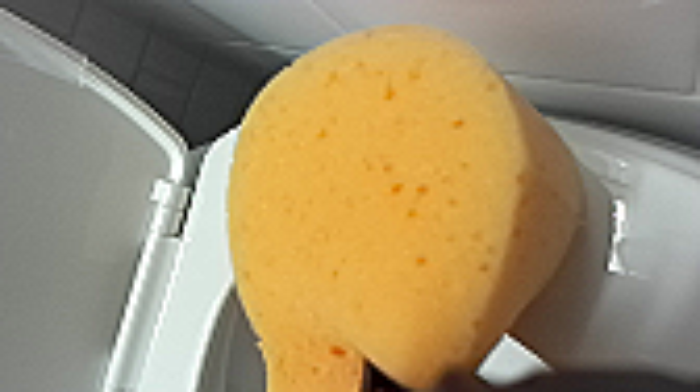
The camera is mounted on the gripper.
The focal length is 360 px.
distance from camera to the spot at pixel (18, 335) - 25.8 cm
the spot at pixel (593, 110) depth estimate - 18.0 cm
the spot at pixel (614, 81)/the spot at pixel (131, 239) farther from lens - the spot at pixel (131, 239)
straight-line distance the spot at pixel (614, 81) to the spot at pixel (164, 98) - 55.5 cm
the spot at pixel (164, 98) minus the spot at pixel (485, 43) depth - 37.7 cm
the spot at pixel (18, 335) to the spot at pixel (156, 64) dist - 40.1 cm
the spot at pixel (156, 64) distance to camera - 52.8 cm
